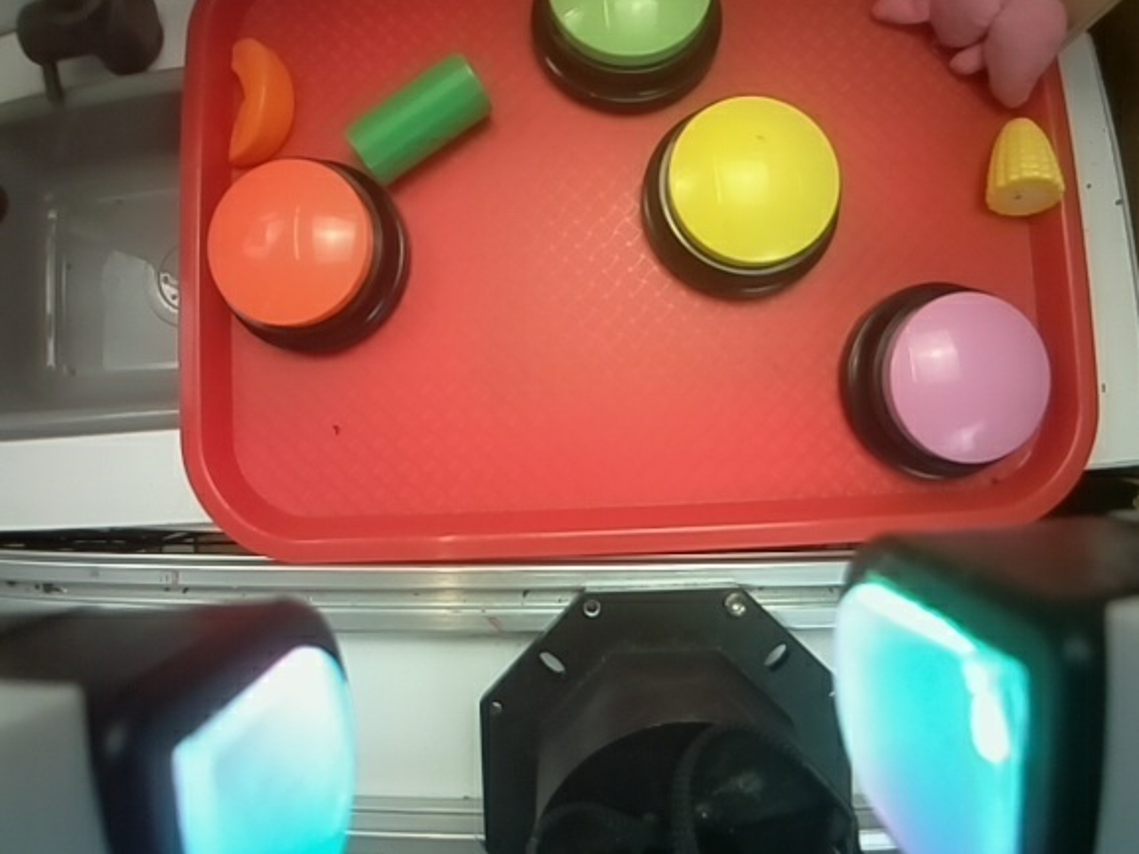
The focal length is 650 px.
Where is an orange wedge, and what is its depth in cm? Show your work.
Position in the image: (259, 101)
Endpoints: (239, 103), (295, 105)
Apparent size = √((295 - 239)² + (105 - 103)²) = 56 px
Physical size ≈ 2.7 cm
Distance = focal length · physical size / apparent size = 650 · 2.7 / 56 = 31.3 cm
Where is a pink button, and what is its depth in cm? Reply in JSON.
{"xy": [962, 375], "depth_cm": 29.6}
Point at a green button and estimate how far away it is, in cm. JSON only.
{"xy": [628, 6], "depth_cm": 30.0}
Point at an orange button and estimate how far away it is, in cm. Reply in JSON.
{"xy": [303, 247], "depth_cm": 29.2}
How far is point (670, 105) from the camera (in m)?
0.334
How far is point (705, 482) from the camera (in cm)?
32.7
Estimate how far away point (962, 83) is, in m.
0.338
